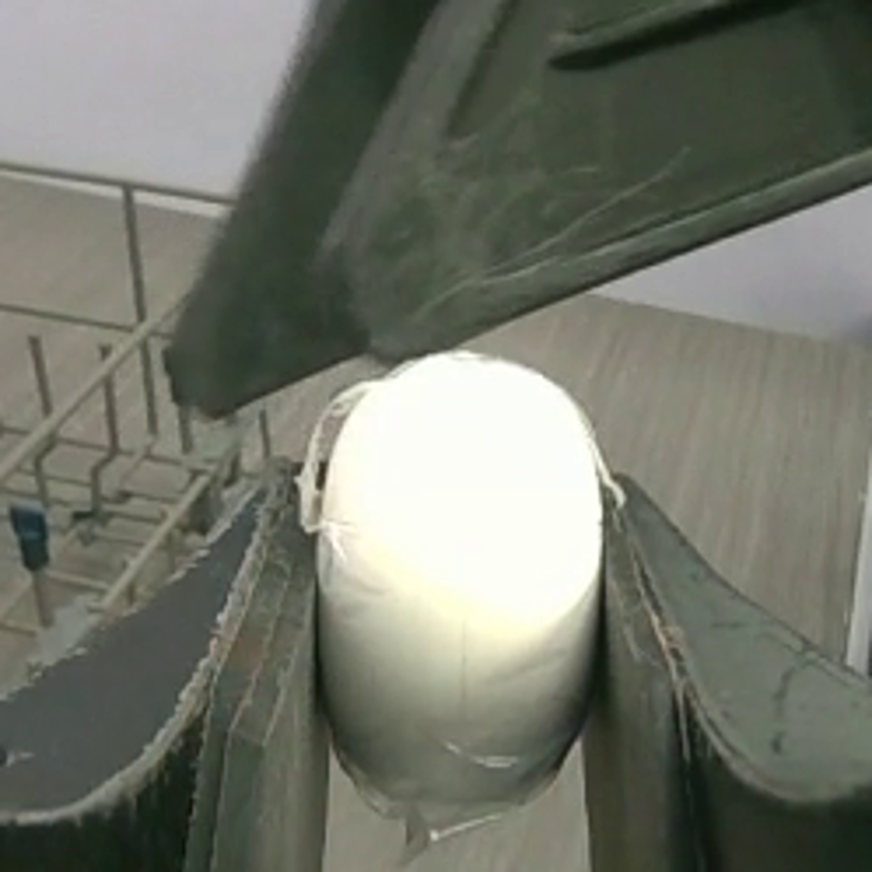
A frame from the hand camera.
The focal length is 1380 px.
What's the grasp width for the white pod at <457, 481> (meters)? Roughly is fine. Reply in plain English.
I'd estimate 0.02 m.

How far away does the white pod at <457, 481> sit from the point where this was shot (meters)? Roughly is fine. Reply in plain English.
It's about 0.11 m away.

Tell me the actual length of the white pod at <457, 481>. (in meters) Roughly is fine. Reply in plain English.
Probably 0.04 m.

